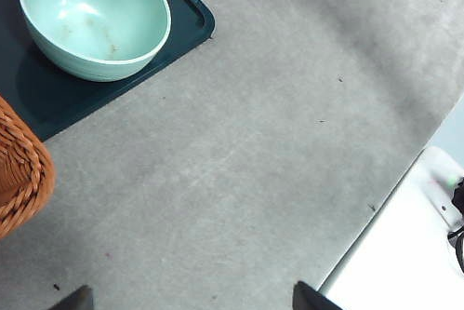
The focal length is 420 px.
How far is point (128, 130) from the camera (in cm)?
37.3
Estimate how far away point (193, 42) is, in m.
0.435
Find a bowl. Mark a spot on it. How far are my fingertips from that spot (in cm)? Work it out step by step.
Where the fingertips would meet: at (198, 295), depth ~ 12.3 cm
Bowl: at (99, 23), depth ~ 39.9 cm
Forward = object depth - fingertip depth = 39.9 - 12.3 = 27.6 cm
Right of the fingertips ~ -9.0 cm
Down from the fingertips ~ -19.0 cm
Straight-line distance = sqrt(forward**2 + right**2 + down**2) = sqrt(27.6**2 + (-9.0)**2 + (-19.0)**2) = 34.7 cm
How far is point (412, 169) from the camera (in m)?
0.485
